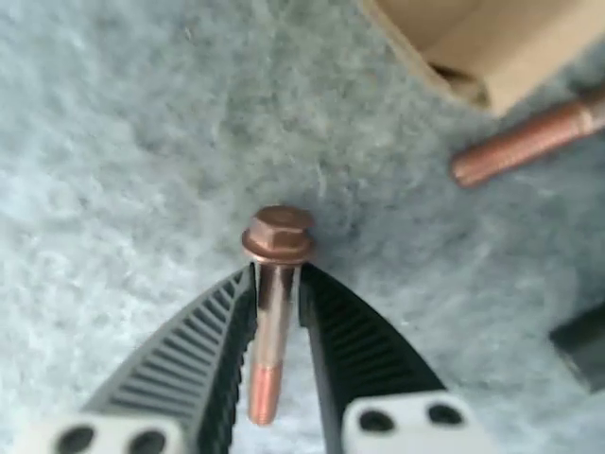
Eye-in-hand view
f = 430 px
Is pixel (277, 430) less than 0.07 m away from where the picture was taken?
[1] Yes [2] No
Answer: 2
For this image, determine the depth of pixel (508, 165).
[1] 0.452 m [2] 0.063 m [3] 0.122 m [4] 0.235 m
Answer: 3
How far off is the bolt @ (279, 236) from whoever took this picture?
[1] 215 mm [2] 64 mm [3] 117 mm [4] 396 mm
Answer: 3
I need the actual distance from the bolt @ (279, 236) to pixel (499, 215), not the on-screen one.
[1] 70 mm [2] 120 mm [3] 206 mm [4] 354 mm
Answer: 1
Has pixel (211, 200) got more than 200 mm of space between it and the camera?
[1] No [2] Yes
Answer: 1
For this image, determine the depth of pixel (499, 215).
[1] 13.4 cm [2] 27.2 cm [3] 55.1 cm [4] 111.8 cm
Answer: 1
